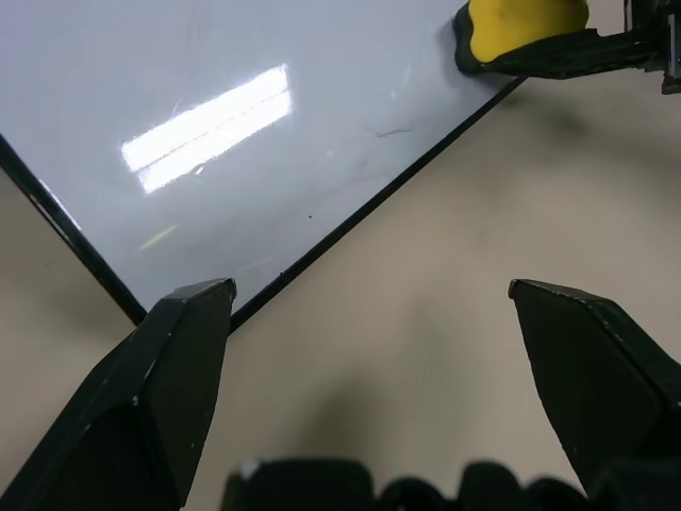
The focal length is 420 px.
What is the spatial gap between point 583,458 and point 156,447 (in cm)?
7.2

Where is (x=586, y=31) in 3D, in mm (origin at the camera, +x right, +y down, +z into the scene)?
(124, -114, 209)

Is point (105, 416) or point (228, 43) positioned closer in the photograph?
point (105, 416)

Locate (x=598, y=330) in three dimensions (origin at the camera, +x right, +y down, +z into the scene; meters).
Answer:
(0.044, 0.013, 0.072)

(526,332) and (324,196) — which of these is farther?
(324,196)

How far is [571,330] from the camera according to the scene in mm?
79

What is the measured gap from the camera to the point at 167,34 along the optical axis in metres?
0.140

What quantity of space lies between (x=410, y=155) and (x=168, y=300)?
0.160m

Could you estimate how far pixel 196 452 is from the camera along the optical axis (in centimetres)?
7.6

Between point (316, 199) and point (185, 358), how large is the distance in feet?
0.378

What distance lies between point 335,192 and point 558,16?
0.153 meters

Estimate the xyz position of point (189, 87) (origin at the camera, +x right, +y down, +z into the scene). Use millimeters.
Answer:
(-53, -59, 146)

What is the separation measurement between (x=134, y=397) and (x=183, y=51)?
0.417 feet

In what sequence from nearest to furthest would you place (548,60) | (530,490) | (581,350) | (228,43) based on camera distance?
(530,490)
(581,350)
(228,43)
(548,60)

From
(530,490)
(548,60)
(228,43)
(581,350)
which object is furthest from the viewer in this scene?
(548,60)

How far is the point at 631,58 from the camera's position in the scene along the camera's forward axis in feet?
0.671

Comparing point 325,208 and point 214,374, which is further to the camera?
point 325,208

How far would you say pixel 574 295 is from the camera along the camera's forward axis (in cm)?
8.1

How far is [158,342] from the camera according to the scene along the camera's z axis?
6.6 cm

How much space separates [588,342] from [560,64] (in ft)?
0.625

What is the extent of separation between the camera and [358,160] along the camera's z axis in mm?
189

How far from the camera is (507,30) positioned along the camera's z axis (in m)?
0.216

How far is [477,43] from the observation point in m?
0.218
